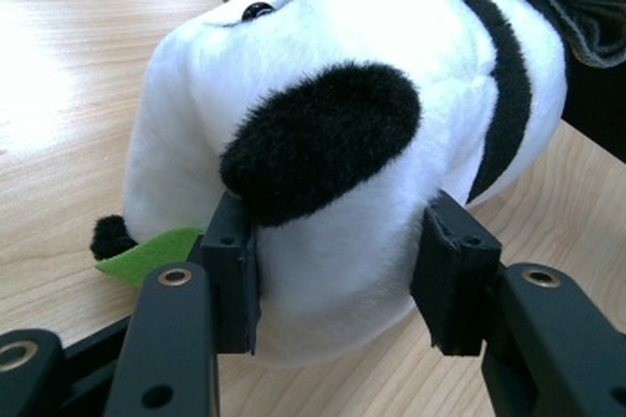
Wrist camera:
> How big is the black ear at <325, 132> along its longest side, in cm?
Roughly 4.4cm.
> Next, the distance between the green felt leaf at <166, 248> and the black ear at <325, 132>. I need it in cm.
Roughly 6.8cm.
> how far away is the black ear at <325, 132> from the camera in this shot
I need it in cm.
Roughly 8.7cm.
